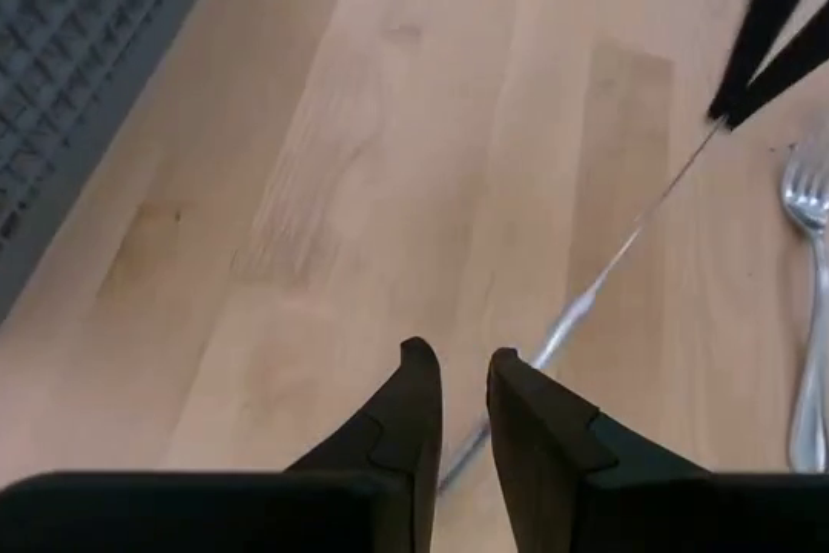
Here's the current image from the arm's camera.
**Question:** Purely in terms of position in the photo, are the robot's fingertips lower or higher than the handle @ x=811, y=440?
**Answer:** Higher.

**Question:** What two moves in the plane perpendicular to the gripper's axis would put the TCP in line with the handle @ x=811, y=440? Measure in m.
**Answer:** Right by 0.16 metres, down by 0.08 metres.

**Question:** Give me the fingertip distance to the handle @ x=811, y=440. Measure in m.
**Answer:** 0.20 metres.

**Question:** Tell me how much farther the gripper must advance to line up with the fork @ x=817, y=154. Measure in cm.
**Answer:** 18 centimetres.

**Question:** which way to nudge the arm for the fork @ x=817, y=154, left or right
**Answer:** Right.

